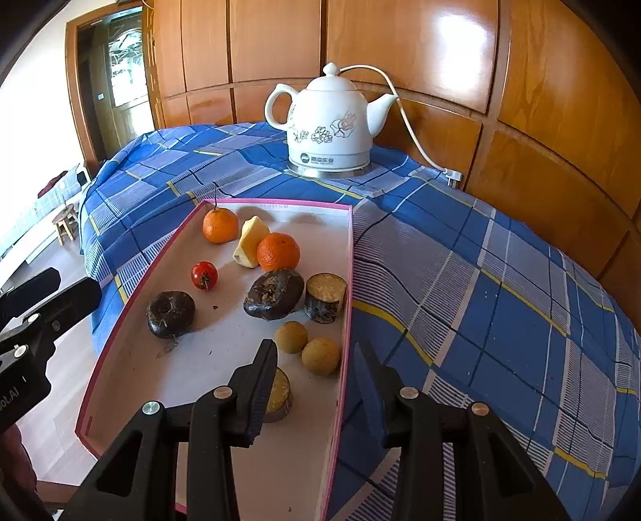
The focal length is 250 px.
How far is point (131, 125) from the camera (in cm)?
256.6
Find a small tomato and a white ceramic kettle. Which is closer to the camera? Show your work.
Small tomato: at (204, 275), depth ~ 20.4 cm
White ceramic kettle: at (333, 124), depth ~ 31.5 cm
Comparison: 20.4 < 31.5
Closer: small tomato
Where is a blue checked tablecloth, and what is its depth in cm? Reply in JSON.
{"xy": [481, 301], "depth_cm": 22.4}
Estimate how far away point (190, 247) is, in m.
0.258
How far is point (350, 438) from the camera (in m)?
0.140
